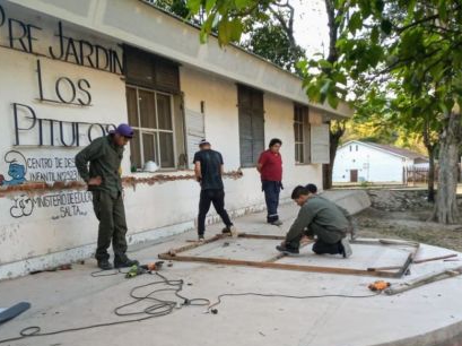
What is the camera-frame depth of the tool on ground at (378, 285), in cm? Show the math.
Edges: (367, 286), (390, 286)
Physical size across the line of sight ≈ 20.1 cm
Apparent size = 390 - 367 = 23 px
Focal length ≈ 390 px
Distance from the camera = focal length · physical size / apparent size = 390 · 20.1 / 23 = 340.8 cm
